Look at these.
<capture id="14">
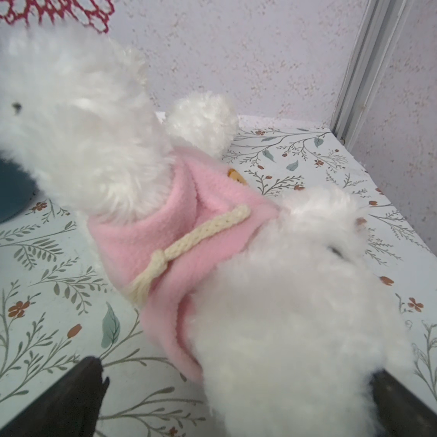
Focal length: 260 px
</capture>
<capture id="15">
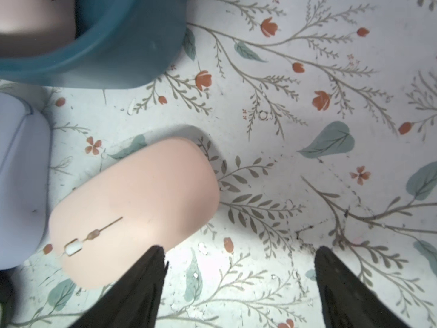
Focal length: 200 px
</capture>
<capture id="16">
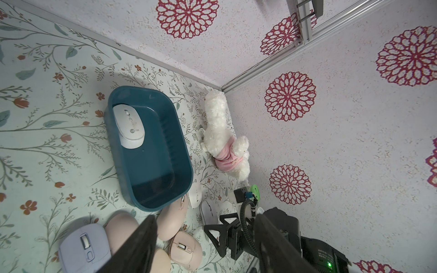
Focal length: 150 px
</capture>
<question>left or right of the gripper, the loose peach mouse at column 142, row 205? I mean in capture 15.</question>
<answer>Looks like left.</answer>
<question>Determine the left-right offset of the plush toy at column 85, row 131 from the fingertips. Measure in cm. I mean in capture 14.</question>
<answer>Probably 4.8cm left.</answer>
